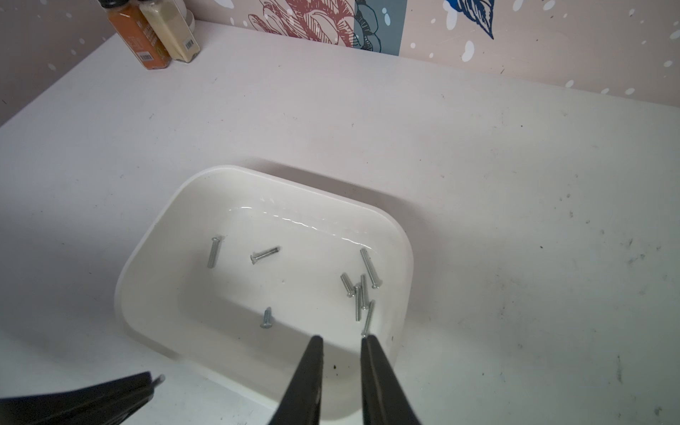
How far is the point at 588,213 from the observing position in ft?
0.989

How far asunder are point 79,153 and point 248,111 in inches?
10.12

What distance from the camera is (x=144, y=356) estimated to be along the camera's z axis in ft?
0.792

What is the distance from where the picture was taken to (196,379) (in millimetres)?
232

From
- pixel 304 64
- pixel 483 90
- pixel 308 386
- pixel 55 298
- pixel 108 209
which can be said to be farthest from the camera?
pixel 304 64

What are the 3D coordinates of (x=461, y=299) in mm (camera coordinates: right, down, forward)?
(132, 88, 261)

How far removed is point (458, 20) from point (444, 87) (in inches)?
3.83

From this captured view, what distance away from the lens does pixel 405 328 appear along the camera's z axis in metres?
0.249

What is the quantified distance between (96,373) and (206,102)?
0.360 meters

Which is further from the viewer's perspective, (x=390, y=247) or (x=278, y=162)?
(x=278, y=162)

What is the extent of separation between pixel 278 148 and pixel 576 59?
479 millimetres

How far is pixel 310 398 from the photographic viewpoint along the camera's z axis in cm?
6.8

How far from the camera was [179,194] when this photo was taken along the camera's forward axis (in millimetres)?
246

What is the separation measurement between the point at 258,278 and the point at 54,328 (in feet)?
0.713

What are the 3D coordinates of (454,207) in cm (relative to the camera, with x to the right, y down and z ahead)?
(14.6, -0.6, 30.8)

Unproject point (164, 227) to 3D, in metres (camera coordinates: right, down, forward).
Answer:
(-0.180, 0.015, 0.245)

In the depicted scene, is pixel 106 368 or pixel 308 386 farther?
pixel 106 368

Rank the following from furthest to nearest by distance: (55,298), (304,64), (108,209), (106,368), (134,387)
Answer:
(304,64) > (108,209) > (55,298) > (106,368) > (134,387)

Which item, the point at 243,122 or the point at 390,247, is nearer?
the point at 390,247

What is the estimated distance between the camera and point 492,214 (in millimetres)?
303

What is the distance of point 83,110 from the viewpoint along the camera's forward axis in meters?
0.398

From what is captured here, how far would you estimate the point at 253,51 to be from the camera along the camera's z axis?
0.456 meters

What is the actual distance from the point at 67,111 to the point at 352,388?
589 millimetres
